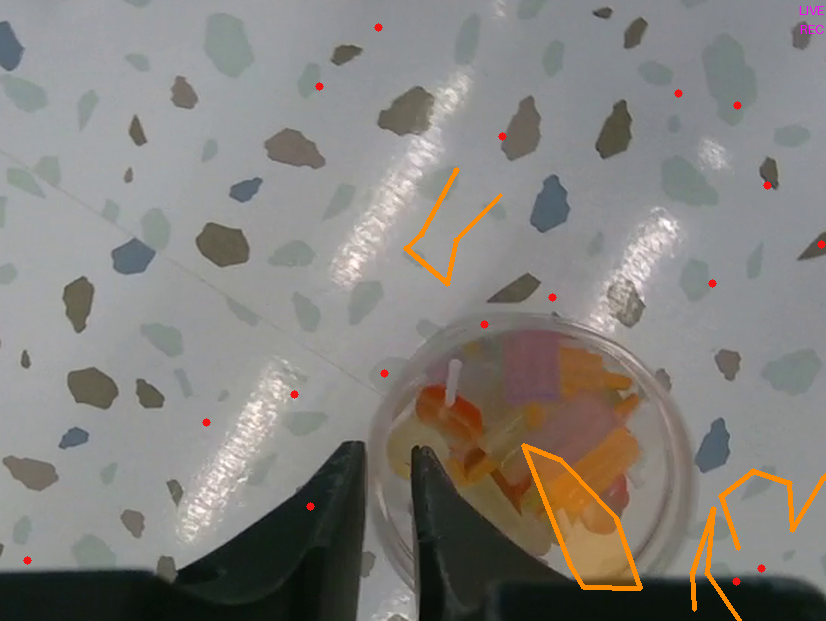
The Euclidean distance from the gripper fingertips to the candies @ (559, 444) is 5.9 cm.
